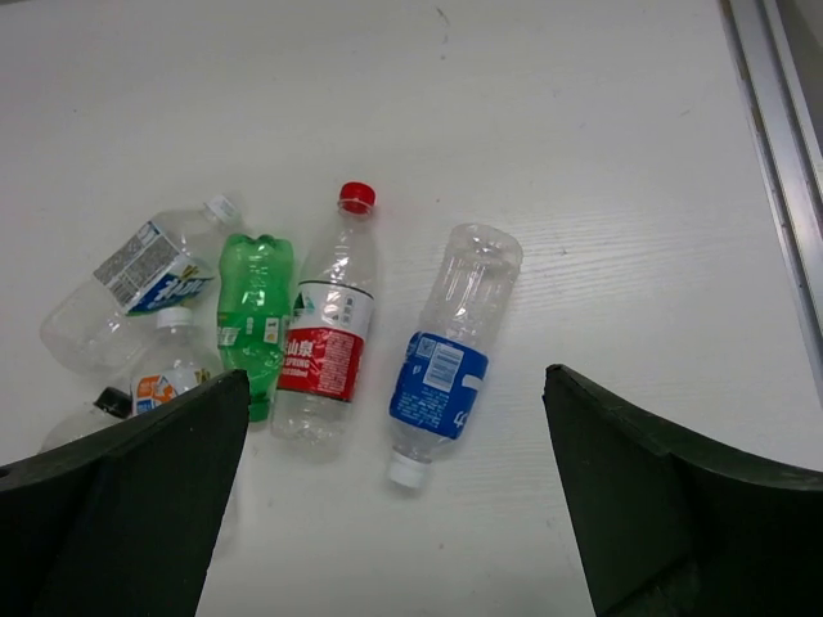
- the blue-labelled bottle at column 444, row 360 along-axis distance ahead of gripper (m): 0.13
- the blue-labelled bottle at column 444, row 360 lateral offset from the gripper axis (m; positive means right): 0.03
